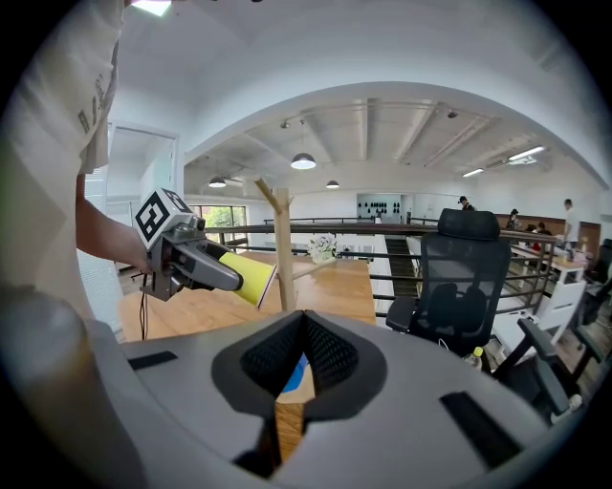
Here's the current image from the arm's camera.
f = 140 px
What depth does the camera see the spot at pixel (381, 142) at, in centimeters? about 424.4 centimeters
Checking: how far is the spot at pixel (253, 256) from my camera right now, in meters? about 1.106 meters
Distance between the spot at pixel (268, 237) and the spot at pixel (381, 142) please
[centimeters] about 658.1 centimeters
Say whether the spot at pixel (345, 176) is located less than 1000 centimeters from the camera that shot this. yes
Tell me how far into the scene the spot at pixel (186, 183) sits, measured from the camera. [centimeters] about 396.7 centimeters
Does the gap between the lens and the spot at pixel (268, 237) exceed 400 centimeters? yes
